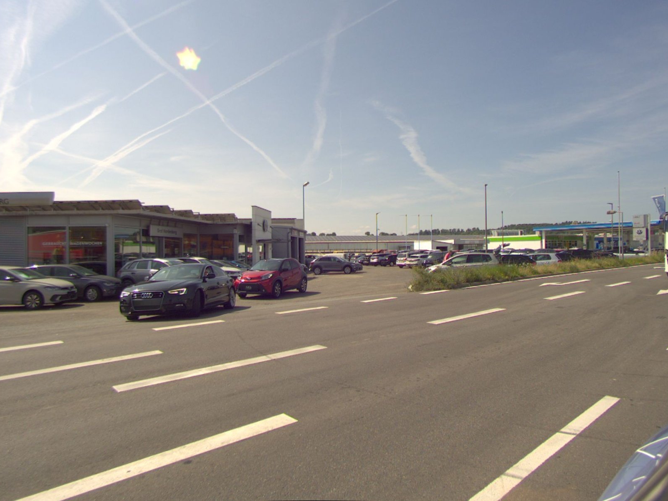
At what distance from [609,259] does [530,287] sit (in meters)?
19.2

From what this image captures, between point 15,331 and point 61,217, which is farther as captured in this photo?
point 61,217

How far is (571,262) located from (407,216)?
47.1 meters

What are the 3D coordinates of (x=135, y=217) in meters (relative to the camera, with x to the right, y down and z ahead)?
(-9.97, -1.60, 20.36)

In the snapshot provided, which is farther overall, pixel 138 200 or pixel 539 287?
pixel 138 200

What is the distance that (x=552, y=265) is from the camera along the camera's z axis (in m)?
23.3

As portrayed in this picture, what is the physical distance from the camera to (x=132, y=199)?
2048cm

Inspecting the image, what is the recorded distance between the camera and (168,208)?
2358 cm

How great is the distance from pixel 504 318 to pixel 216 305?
737cm

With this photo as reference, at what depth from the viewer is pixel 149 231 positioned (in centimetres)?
2127

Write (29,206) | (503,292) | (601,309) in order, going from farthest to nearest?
(29,206), (503,292), (601,309)

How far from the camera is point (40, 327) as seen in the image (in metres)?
9.11

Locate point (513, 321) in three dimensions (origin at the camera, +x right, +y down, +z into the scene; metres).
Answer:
(3.66, 1.39, 8.64)

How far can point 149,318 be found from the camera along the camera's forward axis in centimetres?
986

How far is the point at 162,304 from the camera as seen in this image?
9.15m

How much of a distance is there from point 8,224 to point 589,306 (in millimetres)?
22054

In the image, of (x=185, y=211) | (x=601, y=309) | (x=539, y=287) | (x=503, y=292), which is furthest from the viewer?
(x=185, y=211)

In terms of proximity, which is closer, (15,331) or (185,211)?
(15,331)

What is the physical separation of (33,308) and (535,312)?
1524cm

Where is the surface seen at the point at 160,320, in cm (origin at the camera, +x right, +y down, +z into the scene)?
(-388, 150, 909)

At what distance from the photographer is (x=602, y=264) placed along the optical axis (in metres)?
28.1

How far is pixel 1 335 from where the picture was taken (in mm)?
7791

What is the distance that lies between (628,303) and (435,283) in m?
5.65
